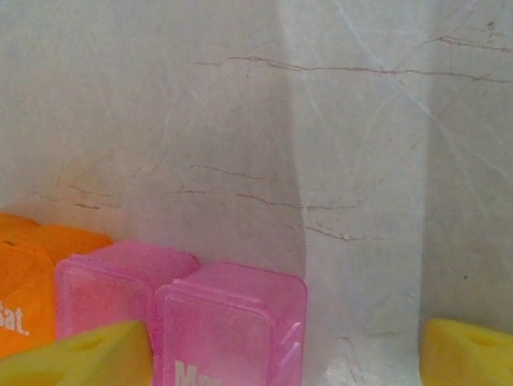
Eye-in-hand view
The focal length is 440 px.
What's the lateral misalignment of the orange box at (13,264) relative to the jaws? 7 centimetres left.
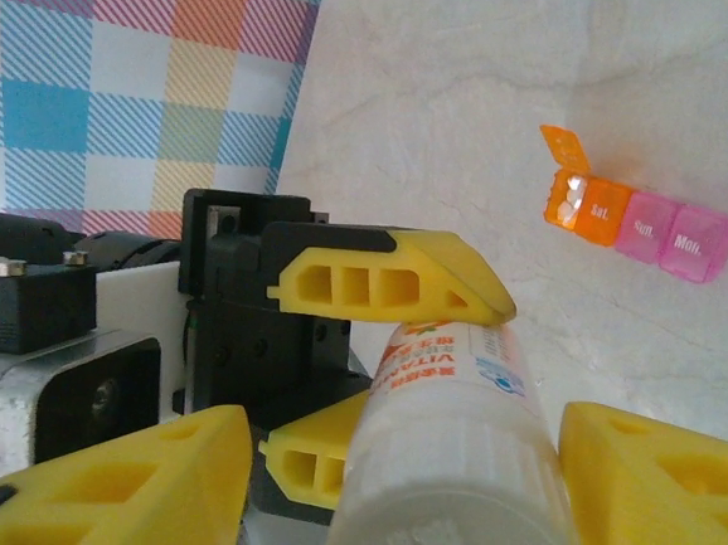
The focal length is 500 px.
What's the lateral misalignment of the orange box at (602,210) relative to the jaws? 13 centimetres right.
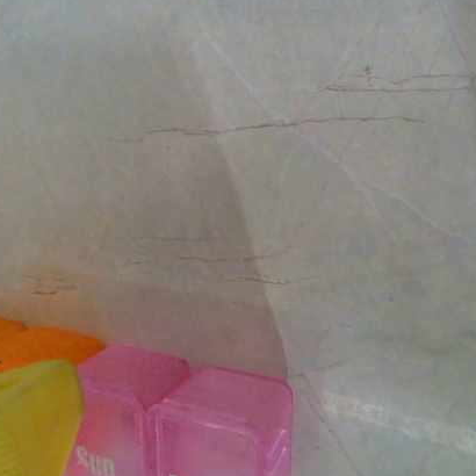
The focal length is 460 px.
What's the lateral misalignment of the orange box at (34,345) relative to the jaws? 7 centimetres left.
